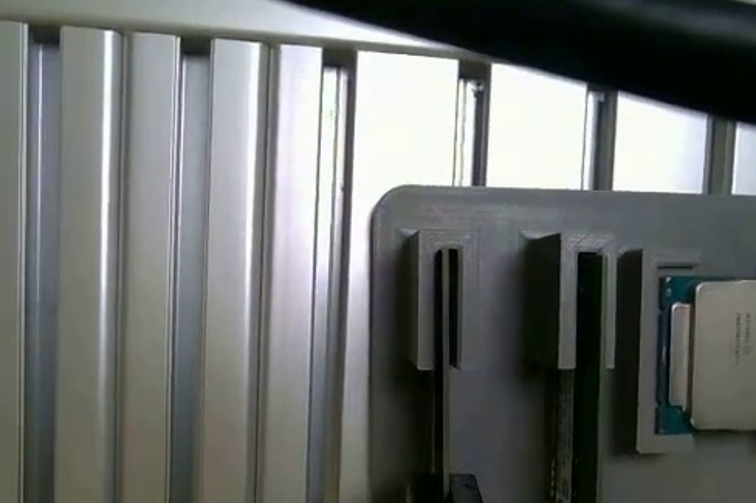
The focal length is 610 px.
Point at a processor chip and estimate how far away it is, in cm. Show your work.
Position in the image: (744, 342)
Opposite edges: (743, 430), (745, 280)
Size in the image = sqrt((745 - 743)^2 + (430 - 280)^2) = 150 px
Physical size: about 4.2 cm
Depth = focal length * physical size / size in the image = 610 * 4.2 / 150 = 17.1 cm
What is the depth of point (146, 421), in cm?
17.3
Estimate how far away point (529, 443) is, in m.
0.178
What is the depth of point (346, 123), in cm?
17.8
